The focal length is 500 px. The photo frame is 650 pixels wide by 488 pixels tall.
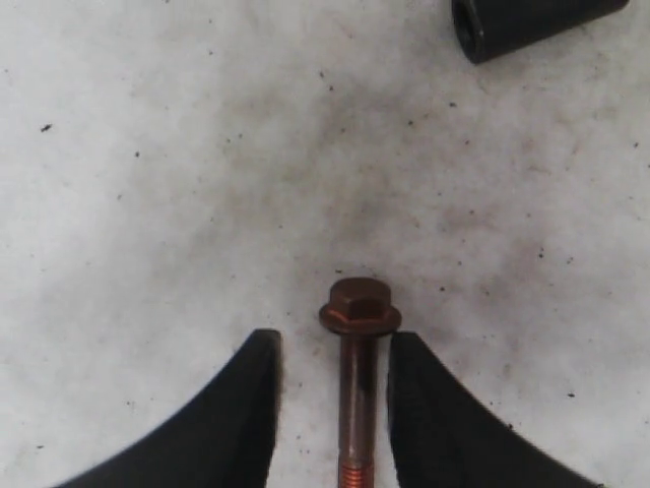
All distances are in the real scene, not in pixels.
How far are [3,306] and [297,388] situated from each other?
0.081 metres

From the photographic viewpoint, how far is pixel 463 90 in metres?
0.122

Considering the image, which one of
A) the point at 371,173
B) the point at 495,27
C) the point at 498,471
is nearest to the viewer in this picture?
the point at 498,471

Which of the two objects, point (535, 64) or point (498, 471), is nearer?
point (498, 471)

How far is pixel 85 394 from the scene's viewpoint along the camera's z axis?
0.139 metres

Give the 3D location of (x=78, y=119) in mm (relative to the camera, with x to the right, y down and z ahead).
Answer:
(-62, -26, 126)

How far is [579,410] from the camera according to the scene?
0.445 feet

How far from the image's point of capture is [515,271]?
130 mm

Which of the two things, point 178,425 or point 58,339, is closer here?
point 178,425

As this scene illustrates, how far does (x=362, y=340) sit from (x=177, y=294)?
1.97 inches

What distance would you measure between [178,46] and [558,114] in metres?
0.093

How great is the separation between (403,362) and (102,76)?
0.321ft

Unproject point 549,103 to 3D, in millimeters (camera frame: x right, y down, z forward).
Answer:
(54, -29, 122)

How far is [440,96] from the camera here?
0.402 ft

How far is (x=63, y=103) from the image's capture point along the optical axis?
0.412 feet

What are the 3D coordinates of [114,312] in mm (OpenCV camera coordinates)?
(-56, 24, 135)

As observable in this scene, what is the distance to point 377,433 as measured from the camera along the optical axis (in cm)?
13.8

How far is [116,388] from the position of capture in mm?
138

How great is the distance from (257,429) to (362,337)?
44 millimetres

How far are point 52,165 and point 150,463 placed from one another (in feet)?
0.299

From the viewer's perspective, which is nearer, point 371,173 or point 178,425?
point 178,425

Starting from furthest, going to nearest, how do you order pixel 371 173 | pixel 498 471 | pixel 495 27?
pixel 371 173 → pixel 495 27 → pixel 498 471

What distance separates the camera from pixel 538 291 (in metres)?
0.130
